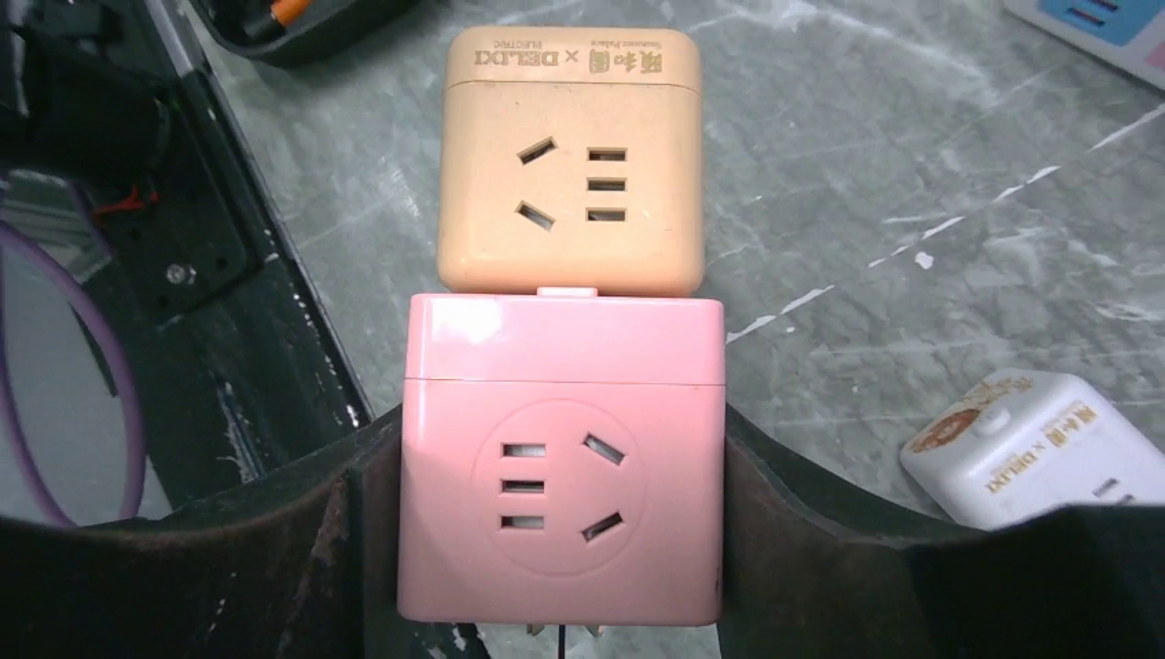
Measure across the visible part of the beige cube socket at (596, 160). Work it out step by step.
Real size ≈ 5.4 cm
Endpoints: (441, 158), (701, 163)
Size in the image = √((701 − 441)² + (163 − 158)²) = 260 px
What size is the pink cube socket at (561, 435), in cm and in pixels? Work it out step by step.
Real size ≈ 5.9 cm
Endpoints: (558, 622), (565, 290)
Size in the image = √((565 − 558)² + (622 − 290)²) = 332 px
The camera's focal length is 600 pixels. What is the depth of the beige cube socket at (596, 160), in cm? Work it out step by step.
Distance = focal length × real size ÷ size in the image = 600 × 5.4 ÷ 260 = 12.5 cm
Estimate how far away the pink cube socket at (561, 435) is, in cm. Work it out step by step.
Distance = focal length × real size ÷ size in the image = 600 × 5.9 ÷ 332 = 10.7 cm
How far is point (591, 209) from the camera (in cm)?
12.0
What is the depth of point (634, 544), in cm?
10.4
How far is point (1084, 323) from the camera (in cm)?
23.5
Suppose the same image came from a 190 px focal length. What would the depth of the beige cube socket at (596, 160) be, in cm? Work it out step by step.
Distance = focal length × real size ÷ size in the image = 190 × 5.4 ÷ 260 = 3.9 cm
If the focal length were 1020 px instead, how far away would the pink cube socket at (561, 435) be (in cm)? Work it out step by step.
Distance = focal length × real size ÷ size in the image = 1020 × 5.9 ÷ 332 = 18.1 cm
